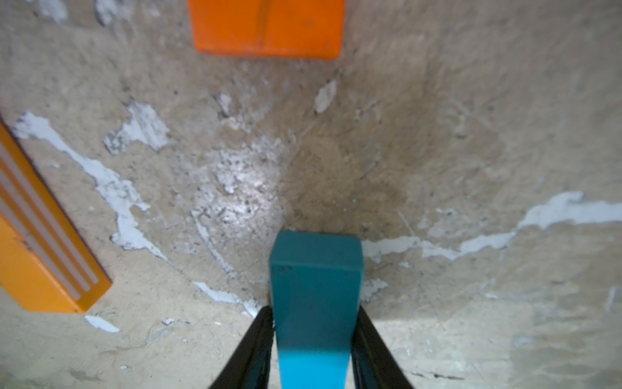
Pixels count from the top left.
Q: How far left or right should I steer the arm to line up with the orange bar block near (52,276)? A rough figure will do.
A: Seen from the wrist camera, the orange bar block near (52,276) is offset from the fingertips by 0.09 m to the left.
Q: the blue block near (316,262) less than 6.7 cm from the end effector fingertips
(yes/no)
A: Yes.
